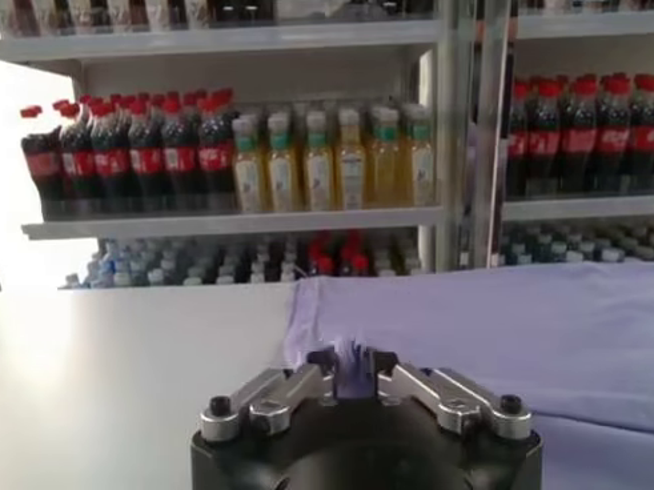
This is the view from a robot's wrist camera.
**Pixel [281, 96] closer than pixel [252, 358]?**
No

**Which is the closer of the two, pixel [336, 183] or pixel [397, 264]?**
It's pixel [336, 183].

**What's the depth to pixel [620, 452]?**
Pixel [620, 452] sits about 20.8 cm away.

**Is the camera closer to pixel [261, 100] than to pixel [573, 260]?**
No

